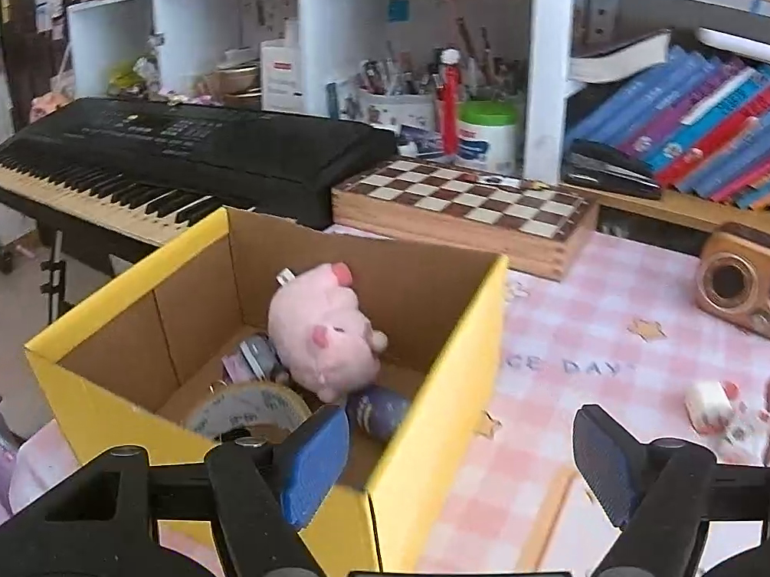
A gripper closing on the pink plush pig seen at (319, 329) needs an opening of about 0.064 m.
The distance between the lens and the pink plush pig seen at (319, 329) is 0.358 m.
